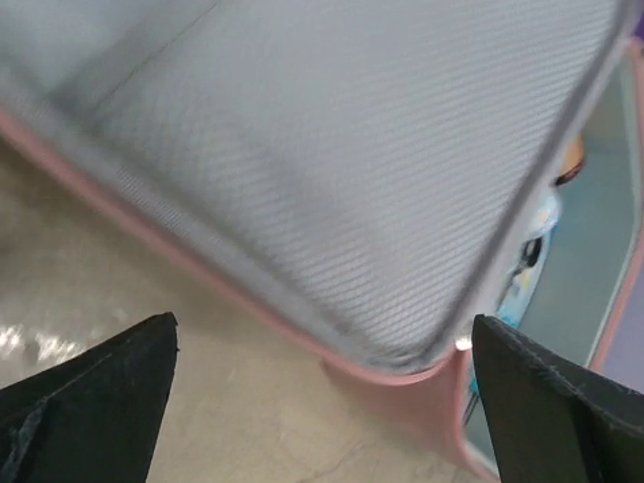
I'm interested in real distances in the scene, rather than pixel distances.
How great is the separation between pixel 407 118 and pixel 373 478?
0.262 m

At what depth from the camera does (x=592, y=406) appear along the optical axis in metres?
0.079

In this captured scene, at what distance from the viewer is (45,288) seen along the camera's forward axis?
17.2 cm

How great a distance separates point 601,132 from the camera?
450mm

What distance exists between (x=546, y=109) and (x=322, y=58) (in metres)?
0.122

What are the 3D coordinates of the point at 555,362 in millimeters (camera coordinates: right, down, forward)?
(46, 24, 101)

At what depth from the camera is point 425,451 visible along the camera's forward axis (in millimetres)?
405

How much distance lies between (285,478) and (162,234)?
18.6cm

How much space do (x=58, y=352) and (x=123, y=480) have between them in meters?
0.082

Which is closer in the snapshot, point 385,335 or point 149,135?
point 149,135

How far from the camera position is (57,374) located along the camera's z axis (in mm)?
100

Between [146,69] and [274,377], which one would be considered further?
[274,377]

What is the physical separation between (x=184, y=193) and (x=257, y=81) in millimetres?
40

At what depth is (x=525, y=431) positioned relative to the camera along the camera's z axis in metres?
0.101

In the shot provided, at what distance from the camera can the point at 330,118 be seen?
175mm

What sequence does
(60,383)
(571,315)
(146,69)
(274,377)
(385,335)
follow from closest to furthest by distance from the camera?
(60,383), (146,69), (385,335), (274,377), (571,315)

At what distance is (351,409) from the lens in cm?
31.7

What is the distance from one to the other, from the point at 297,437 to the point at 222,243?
0.535 feet

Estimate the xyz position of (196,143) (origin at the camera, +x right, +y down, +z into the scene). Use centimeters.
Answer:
(-3.6, -2.8, 15.4)

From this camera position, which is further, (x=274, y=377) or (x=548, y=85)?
(x=274, y=377)

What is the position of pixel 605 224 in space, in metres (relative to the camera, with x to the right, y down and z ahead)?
(0.237, -0.014, 0.425)

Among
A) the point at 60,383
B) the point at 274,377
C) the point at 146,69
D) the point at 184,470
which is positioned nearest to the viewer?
the point at 60,383

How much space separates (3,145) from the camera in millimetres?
155
